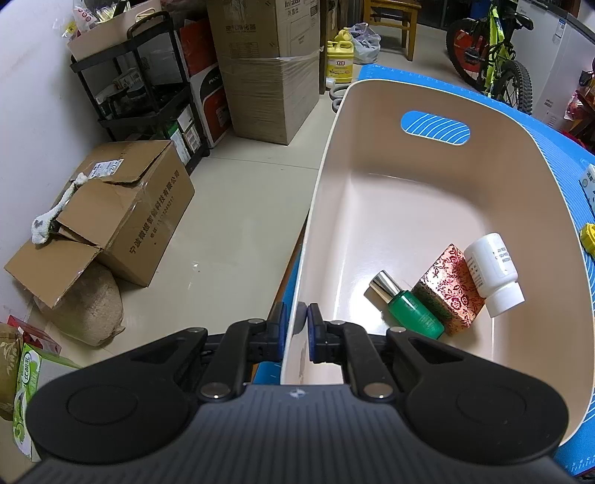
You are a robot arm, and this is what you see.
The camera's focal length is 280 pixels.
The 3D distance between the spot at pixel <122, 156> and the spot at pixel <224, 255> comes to 46.9 cm.
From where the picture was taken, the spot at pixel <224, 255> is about 80.1 cm away.
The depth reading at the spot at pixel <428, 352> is 7.3 cm.
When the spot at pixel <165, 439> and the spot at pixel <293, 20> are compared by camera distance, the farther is the spot at pixel <293, 20>.
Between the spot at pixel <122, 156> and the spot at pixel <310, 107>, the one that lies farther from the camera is the spot at pixel <310, 107>.
